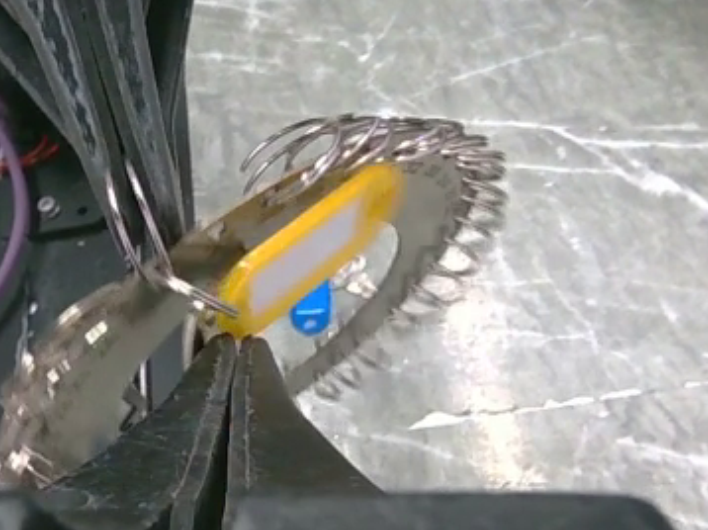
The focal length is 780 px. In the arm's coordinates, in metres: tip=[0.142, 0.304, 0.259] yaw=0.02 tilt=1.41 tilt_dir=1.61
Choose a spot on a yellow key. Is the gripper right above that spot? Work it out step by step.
Yellow key: at (339, 226)
Spot straight below the gripper: (236, 353)
Gap right in the image ≈ 0.021 m
Gap up in the image ≈ 0.023 m
Image right, in the arm's axes = (cos(yaw), sin(yaw)) = (cos(0.02), sin(0.02)) = (1.000, 0.020)
Image up, in the arm's axes = (-sin(yaw), cos(yaw)) = (-0.020, 1.000)
Move = gap right × image right + gap up × image up = 0.021 × (1.000, 0.020) + 0.023 × (-0.020, 1.000) = (0.021, 0.023) m
Goal = tip + move = (0.142, 0.304) + (0.021, 0.023) = (0.163, 0.327) m
Length of the move = √(0.021² + 0.023²) = 0.031 m
Lined up (within 0.02 m)? 0.031 ≥ 0.02, so no
